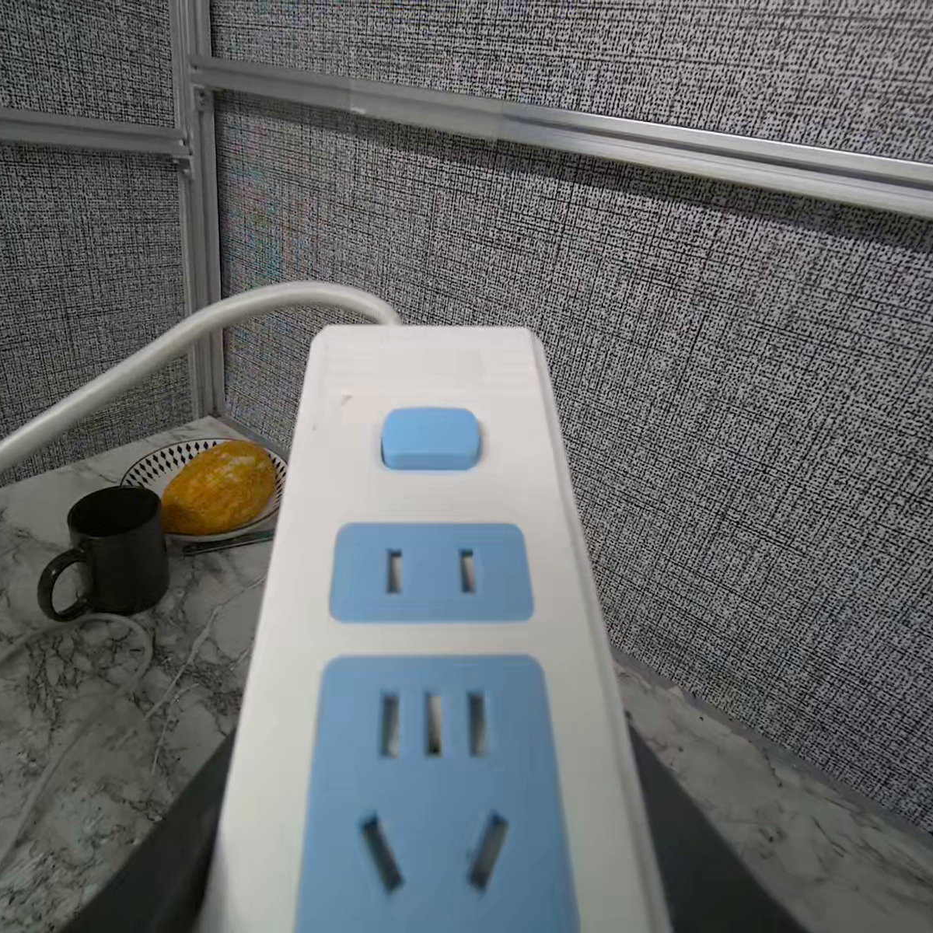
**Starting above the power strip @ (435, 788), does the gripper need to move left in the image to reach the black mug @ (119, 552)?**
yes

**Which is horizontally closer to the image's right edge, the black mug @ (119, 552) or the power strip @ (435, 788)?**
the power strip

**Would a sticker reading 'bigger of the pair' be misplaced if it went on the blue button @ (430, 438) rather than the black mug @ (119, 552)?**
yes

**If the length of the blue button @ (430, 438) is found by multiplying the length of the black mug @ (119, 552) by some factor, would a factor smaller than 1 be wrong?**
no

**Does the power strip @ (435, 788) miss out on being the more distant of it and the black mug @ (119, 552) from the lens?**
yes

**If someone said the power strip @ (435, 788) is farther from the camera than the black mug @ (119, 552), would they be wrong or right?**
wrong

